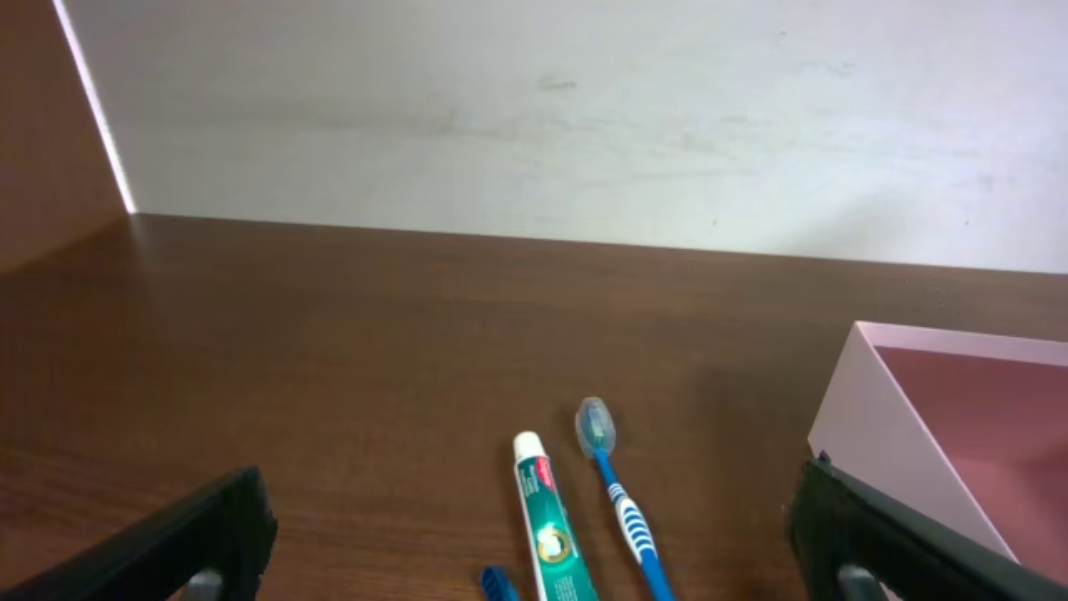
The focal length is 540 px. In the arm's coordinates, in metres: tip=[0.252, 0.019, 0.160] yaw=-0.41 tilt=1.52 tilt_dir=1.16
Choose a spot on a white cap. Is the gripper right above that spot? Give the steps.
White cap: at (528, 448)
Where the gripper would land: below the image
Gap right in the image ≈ 0.002 m
Gap up in the image ≈ 0.163 m
Image right, in the arm's axes = (cos(yaw), sin(yaw)) = (cos(-0.41), sin(-0.41)) = (0.917, -0.399)
Image up, in the arm's axes = (-sin(yaw), cos(yaw)) = (0.399, 0.917)
Move = gap right × image right + gap up × image up = 0.002 × (0.917, -0.399) + 0.163 × (0.399, 0.917) = (0.067, 0.149) m
New position = tip + move = (0.252, 0.019) + (0.067, 0.149) = (0.319, 0.168) m
Distance to move = √(0.067² + 0.149²) = 0.163 m
Lined up (within 0.02 m)? 0.163 ≥ 0.02, so no
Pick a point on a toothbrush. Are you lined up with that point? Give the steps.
Toothbrush: at (594, 428)
Where the gripper would land: below the image
Gap right in the image ≈ 0.042 m
Gap up in the image ≈ 0.184 m
Image right, in the arm's axes = (cos(yaw), sin(yaw)) = (cos(-0.41), sin(-0.41)) = (0.917, -0.399)
Image up, in the arm's axes = (-sin(yaw), cos(yaw)) = (0.399, 0.917)
Move = gap right × image right + gap up × image up = 0.042 × (0.917, -0.399) + 0.184 × (0.399, 0.917) = (0.112, 0.152) m
New position = tip + move = (0.252, 0.019) + (0.112, 0.152) = (0.364, 0.171) m
Distance to move = √(0.112² + 0.152²) = 0.189 m
Lined up (within 0.02 m)? 0.189 ≥ 0.02, so no
